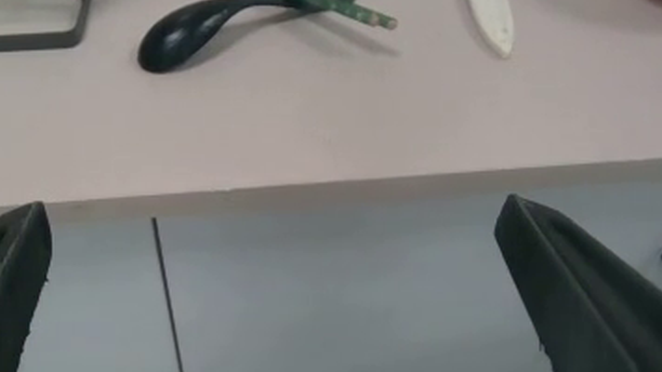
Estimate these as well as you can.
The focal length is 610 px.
(1) If you measured from the camera, would the spot at pixel [553, 32] or the spot at pixel [172, 231] be closer?
1. the spot at pixel [172, 231] 2. the spot at pixel [553, 32]
Solution: 1
(2) If you measured from the camera, would the spot at pixel [622, 281] or the spot at pixel [514, 181] be closer?
1. the spot at pixel [514, 181] 2. the spot at pixel [622, 281]
Solution: 2
(3) If you measured from the camera, would the spot at pixel [389, 212] or the spot at pixel [214, 341] be closer?
1. the spot at pixel [214, 341] 2. the spot at pixel [389, 212]
Solution: 2
(4) How far is the spot at pixel [315, 69] from where the picture was taken?
1. 30 inches 2. 15 inches 3. 7 inches
Solution: 2
